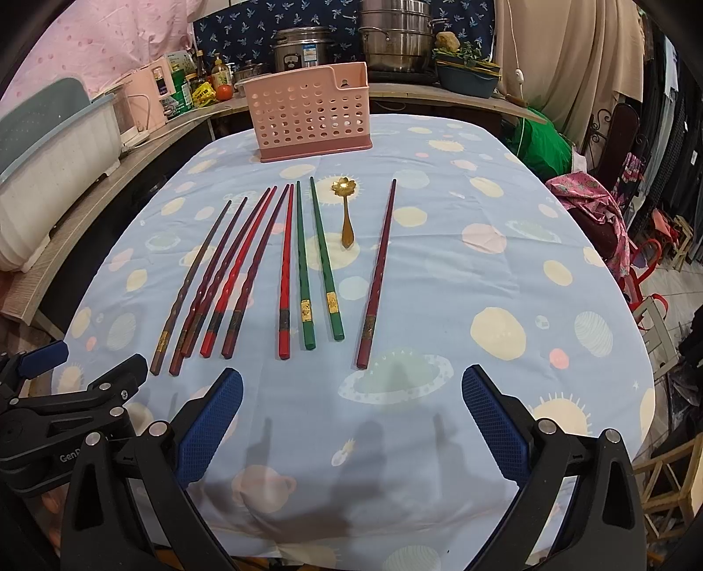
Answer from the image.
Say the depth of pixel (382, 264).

about 0.232 m

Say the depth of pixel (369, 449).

about 0.144 m

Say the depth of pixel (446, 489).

about 0.123 m

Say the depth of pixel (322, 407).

about 0.162 m

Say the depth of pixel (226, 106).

about 0.648 m

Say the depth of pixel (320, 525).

about 0.114 m

